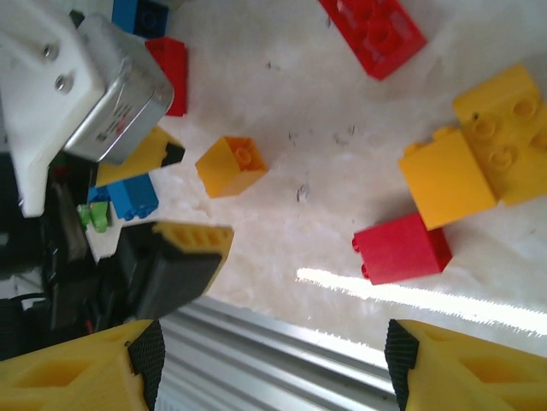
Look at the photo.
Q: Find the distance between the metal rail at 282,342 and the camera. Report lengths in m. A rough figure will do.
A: 0.28
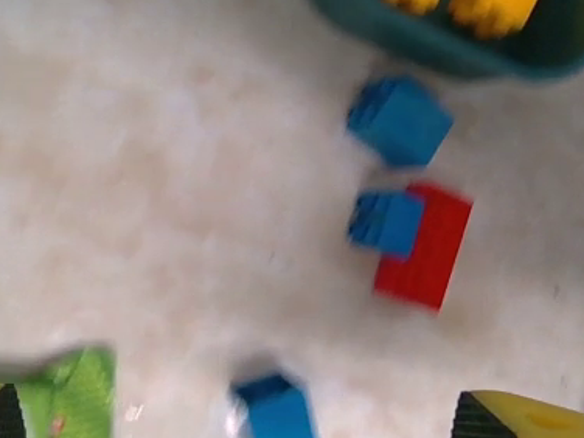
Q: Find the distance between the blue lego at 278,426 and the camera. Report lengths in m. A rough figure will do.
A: 0.30
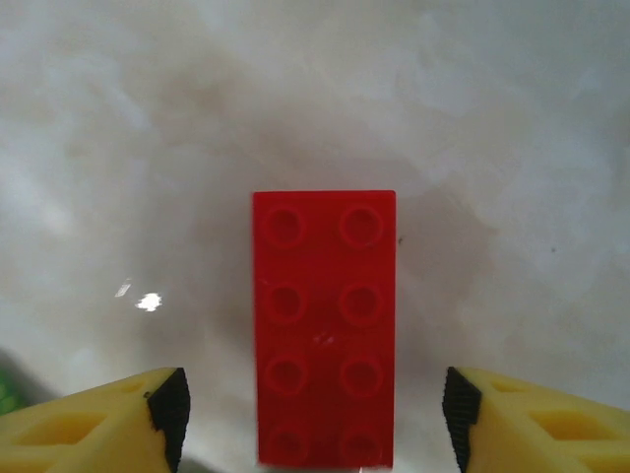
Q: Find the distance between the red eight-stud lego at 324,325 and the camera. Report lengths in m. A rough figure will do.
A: 0.08
